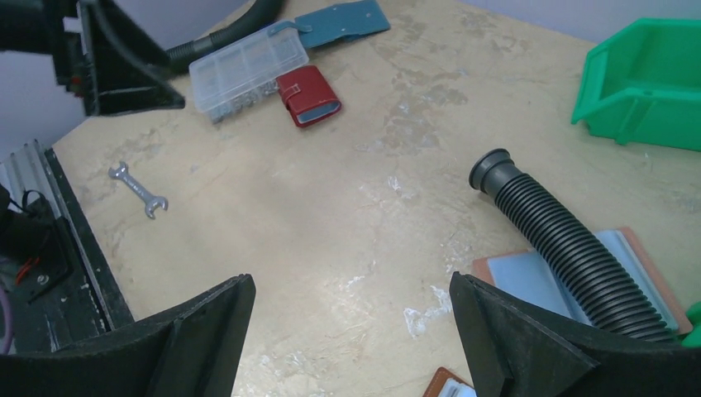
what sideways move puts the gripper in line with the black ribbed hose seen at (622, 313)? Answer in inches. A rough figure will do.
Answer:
8 in to the right to line up with the black ribbed hose seen at (622, 313).
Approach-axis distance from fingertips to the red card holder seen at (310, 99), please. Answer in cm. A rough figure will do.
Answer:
Close to 42 cm.
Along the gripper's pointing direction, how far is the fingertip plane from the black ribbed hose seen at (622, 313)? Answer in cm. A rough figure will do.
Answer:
Still 6 cm.
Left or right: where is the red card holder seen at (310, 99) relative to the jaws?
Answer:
Left, I think.
